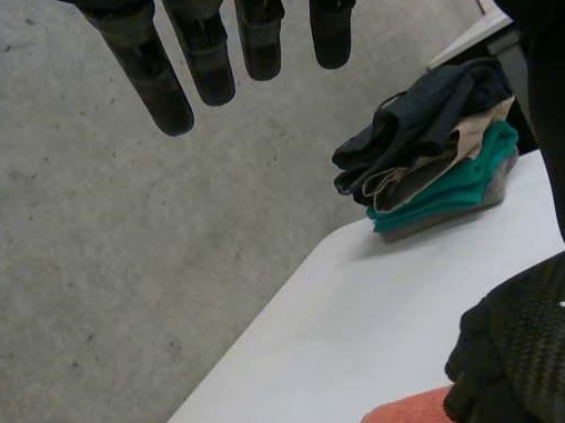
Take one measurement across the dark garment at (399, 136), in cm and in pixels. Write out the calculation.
True size ≈ 28.5 cm
Edges: (336, 181), (500, 67)
Apparent size = √((500 − 336)² + (181 − 67)²) = 200 px
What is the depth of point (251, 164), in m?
0.901
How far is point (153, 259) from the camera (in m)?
0.698
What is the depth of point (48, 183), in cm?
61.5
